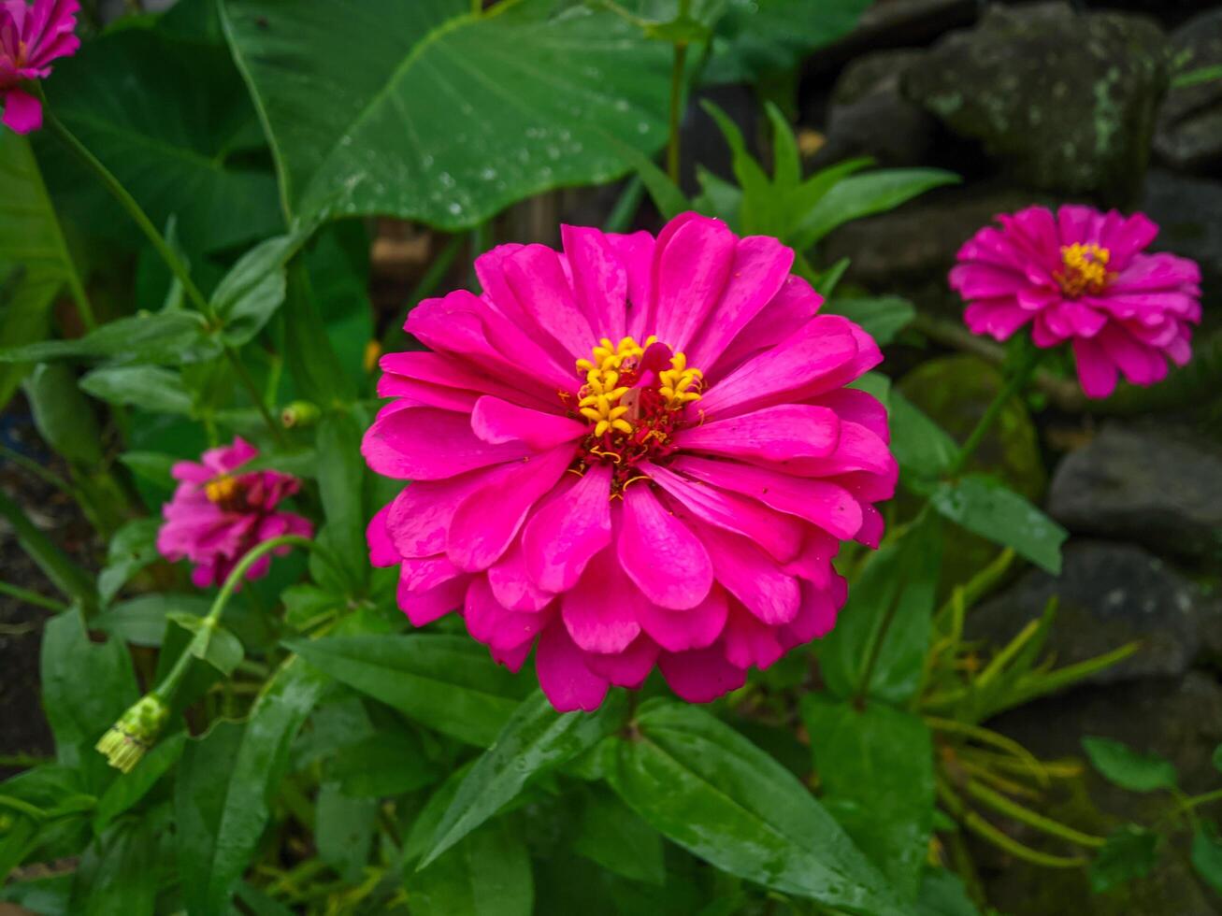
Does the magenta petal at pixel x=430, y=445 fit in 3cm of space side to side? -> yes
Width of the pink zinnia flower at pixel x=631, y=459 greater than 4.6cm? -> yes
Between the narrow green leaf at pixel x=424, y=678 and the magenta petal at pixel x=430, y=445, which is at greater depth? Reply in plain English. -> The narrow green leaf, I'd say.
